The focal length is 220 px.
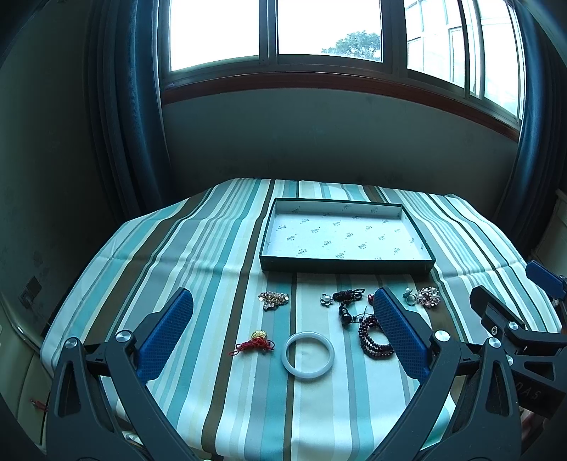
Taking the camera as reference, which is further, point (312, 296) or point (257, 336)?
point (312, 296)

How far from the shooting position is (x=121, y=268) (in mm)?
372

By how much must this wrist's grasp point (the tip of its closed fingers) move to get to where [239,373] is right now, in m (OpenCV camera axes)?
(-0.056, 0.150, 0.099)

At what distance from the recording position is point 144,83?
0.584 metres

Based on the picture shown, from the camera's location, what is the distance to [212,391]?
206 mm

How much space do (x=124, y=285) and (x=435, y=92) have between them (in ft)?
4.309

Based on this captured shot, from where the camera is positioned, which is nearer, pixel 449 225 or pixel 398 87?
pixel 449 225

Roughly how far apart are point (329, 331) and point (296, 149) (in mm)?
777

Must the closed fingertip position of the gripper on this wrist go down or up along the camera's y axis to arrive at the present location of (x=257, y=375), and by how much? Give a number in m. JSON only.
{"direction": "down", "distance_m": 0.150}

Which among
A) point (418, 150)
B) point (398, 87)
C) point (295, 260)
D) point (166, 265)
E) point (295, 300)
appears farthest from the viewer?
point (418, 150)

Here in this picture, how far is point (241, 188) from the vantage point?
698 millimetres

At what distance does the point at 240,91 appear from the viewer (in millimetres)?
756

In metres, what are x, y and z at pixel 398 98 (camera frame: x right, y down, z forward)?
(0.482, -0.551, 0.701)

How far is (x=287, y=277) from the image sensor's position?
1.211ft

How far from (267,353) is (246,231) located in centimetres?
28.1

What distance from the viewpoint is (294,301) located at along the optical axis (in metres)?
0.328

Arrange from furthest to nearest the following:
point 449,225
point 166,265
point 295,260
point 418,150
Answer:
point 418,150 → point 449,225 → point 166,265 → point 295,260

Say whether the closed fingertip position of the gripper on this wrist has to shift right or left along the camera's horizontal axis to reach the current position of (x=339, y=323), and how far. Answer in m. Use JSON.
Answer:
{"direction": "right", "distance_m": 0.082}

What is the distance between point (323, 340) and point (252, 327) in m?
0.103

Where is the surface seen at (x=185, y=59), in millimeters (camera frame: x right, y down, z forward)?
(-483, -842, 747)

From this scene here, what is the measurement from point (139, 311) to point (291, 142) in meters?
0.818

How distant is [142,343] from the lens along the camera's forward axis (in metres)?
0.063

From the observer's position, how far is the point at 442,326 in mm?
258

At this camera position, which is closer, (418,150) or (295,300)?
(295,300)

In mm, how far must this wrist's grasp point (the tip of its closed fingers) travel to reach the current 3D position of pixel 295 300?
213

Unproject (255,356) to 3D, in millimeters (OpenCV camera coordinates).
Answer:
(-37, 168, 251)

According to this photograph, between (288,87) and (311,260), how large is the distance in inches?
28.60
